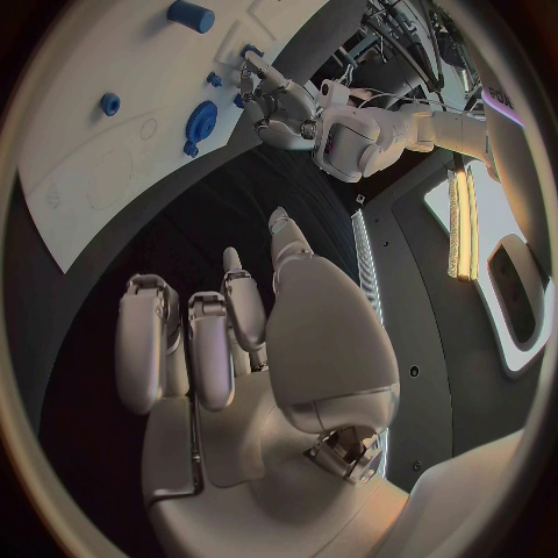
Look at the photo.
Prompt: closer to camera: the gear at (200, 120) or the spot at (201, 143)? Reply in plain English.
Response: Of the gear at (200, 120) and the spot at (201, 143), the shallower in depth is the gear at (200, 120).

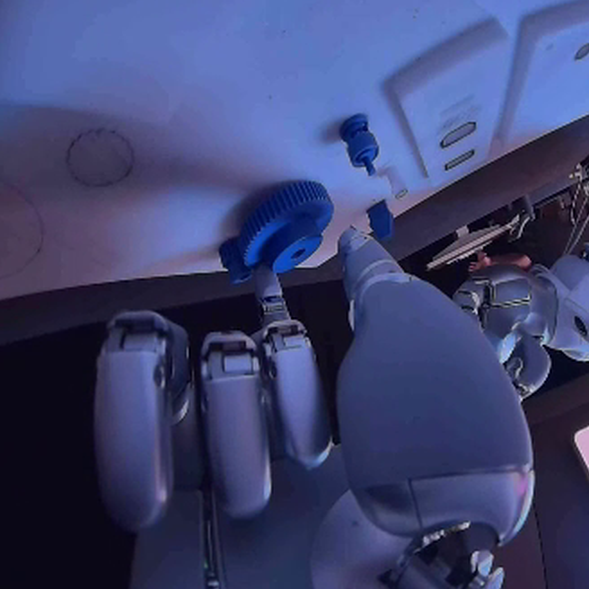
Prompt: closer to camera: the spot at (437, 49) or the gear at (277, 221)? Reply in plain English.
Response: Of the spot at (437, 49) and the gear at (277, 221), the shallower in depth is the spot at (437, 49).

